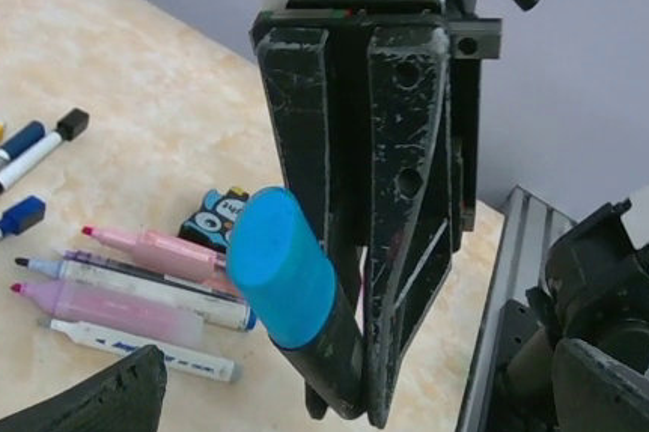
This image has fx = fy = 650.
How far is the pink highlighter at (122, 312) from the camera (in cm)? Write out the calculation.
Physical span ≈ 10.3 cm
Endpoints: (11, 288), (202, 330)
Apparent span = sqrt((202 - 11)^2 + (330 - 288)^2) = 196 px
Distance from the camera = focal length * physical span / apparent span = 650 * 10.3 / 196 = 34.2 cm
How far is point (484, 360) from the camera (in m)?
0.488
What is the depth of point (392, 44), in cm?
18.5
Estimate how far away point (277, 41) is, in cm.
19.1
